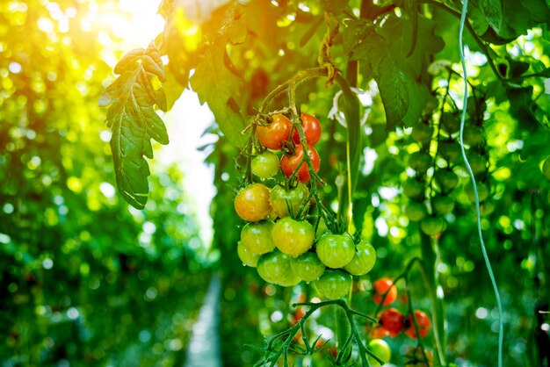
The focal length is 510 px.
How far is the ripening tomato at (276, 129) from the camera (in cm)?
64.3
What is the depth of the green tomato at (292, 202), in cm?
62.2
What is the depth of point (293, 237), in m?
0.592
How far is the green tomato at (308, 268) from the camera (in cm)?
62.4
